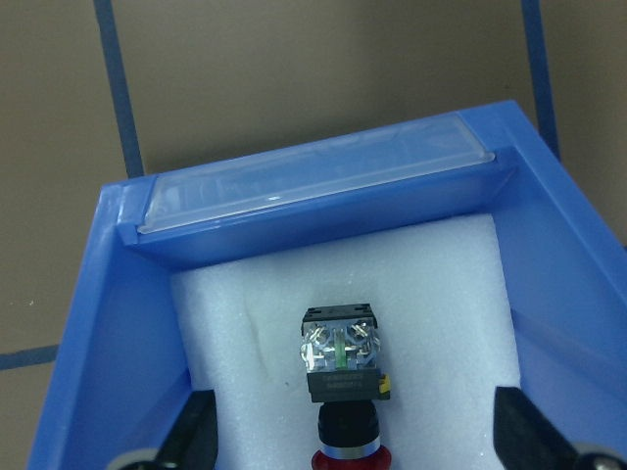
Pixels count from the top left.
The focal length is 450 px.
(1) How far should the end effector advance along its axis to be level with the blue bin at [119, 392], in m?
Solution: 0.018 m
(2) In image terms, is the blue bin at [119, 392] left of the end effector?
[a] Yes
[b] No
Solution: [a]
